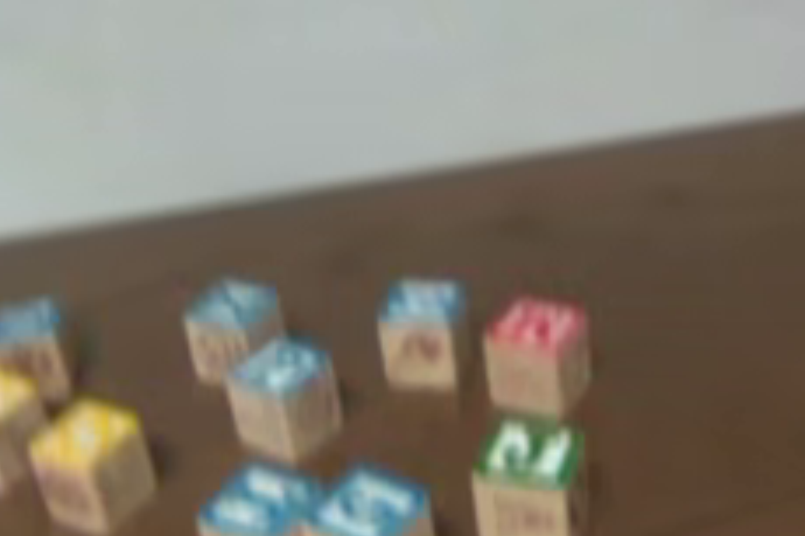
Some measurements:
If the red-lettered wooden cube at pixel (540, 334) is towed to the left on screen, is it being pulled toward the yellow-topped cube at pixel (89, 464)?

Yes.

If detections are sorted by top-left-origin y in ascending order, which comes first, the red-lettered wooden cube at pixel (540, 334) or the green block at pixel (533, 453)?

The red-lettered wooden cube.

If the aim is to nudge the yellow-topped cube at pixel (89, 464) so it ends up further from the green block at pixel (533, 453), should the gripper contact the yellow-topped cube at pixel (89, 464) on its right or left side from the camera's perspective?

Right.

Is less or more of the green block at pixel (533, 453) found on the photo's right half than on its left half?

More.

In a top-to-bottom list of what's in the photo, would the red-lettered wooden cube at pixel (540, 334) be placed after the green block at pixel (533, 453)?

No.

